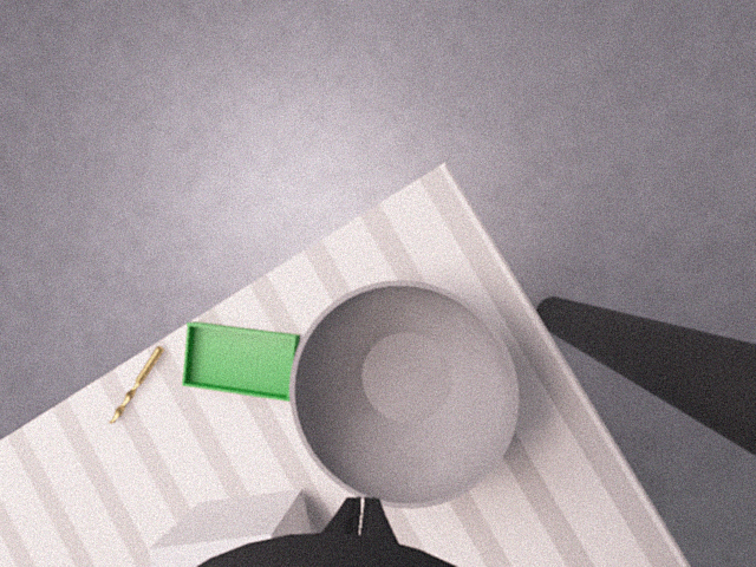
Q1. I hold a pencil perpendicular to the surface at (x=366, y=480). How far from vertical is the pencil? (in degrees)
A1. 65

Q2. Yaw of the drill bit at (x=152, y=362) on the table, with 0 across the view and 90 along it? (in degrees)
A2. 54

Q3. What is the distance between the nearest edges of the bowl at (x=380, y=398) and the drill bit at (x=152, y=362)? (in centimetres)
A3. 11.4

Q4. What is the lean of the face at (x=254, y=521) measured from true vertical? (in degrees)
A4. 0

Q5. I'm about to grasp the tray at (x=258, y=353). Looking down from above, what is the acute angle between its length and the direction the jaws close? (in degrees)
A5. 5

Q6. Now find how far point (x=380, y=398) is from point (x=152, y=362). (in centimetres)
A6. 15.9

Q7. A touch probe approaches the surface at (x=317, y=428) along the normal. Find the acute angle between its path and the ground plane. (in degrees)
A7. 28

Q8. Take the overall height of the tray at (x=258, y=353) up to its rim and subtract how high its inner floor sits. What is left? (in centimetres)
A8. 0.8

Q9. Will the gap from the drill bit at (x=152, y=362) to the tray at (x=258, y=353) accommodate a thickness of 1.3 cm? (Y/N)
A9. Y.

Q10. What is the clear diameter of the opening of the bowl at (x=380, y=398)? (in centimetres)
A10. 11.8

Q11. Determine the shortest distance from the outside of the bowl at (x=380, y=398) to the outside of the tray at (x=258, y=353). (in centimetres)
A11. 2.7

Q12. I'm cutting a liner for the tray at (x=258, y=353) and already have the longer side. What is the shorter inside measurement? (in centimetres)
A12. 3.9

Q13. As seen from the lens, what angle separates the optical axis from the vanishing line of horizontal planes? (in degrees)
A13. 81

